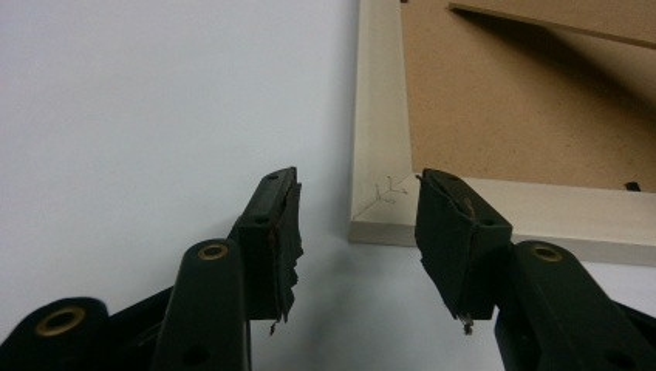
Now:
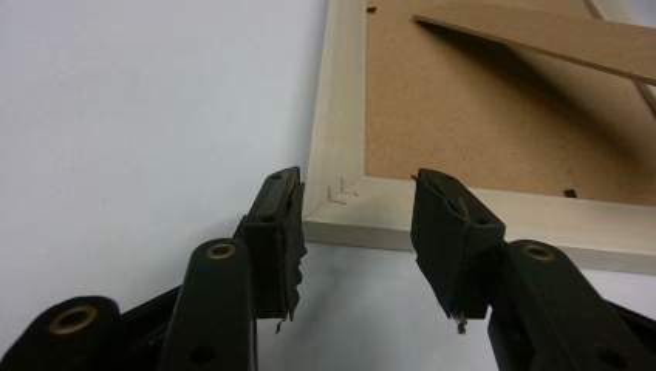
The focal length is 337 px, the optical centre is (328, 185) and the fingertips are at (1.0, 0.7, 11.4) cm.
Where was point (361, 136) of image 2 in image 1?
[405, 132]
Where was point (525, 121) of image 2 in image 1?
[576, 110]
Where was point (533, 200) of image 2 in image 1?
[592, 192]
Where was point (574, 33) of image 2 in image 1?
[632, 13]
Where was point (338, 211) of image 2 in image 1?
[387, 209]
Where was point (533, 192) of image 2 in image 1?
[590, 186]
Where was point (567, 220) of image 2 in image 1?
[631, 215]
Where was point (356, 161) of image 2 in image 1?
[403, 157]
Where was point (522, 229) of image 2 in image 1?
[583, 226]
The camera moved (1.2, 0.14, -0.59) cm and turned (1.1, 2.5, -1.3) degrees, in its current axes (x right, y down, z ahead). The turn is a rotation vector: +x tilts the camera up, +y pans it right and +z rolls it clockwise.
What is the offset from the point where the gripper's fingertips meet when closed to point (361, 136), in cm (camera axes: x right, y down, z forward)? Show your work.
Match in image 1: (405, 132)
Lens distortion: small
Without the rotation = (405, 132) rotated by (-1.1, -2.5, 1.3) degrees = (391, 141)
Parallax in x = 391 − 361 = 30 px
Pixels from centre = 391 − 328 = 63 px
Depth = (focal length × move right − pixels from centre × move ahead) / parallax = (337 × 1.2 − 63 × (-0.59)) / 30 = (404.4 − (-37.17)) / 30 = 441.57 / 30 = 14.7 cm
Right of the camera = (x − centre x) × depth / focal length = (361 − 328) × 14.7 / 337 = 1.4 cm
Down from the camera = (y − centre y) × depth / focal length = (136 − 185) × 14.7 / 337 = -2.1 cm
From the fingertips = (right, down, depth) − fingertips = (1.4, -2.1, 14.7) − (1.0, 0.7, 11.4) = (0.4, -2.8, 3.3) cm
If I closed now, would that point be between the fingertips? no
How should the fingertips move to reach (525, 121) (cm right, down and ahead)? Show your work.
Match in image 1: (576, 110)
Lens distortion: small
Without the rotation = (576, 110) rotated by (-1.1, -2.5, 1.3) degrees = (555, 124)
Parallax in x = 555 − 525 = 30 px
Pixels from centre = 555 − 328 = 227 px
Depth = (focal length × move right − pixels from centre × move ahead) / parallax = (337 × 1.2 − 227 × (-0.59)) / 30 = (404.4 − (-133.93)) / 30 = 538.33 / 30 = 17.9 cm
Right of the camera ≈ 10.6 cm
Down from the camera ≈ -3.5 cm
From the fingertips = (right, down, depth) − fingertips = (10.6, -3.5, 17.9) − (1.0, 0.7, 11.4) = (9.6, -4.2, 6.5) cm
If I closed now, would that point be between the fingertips? no
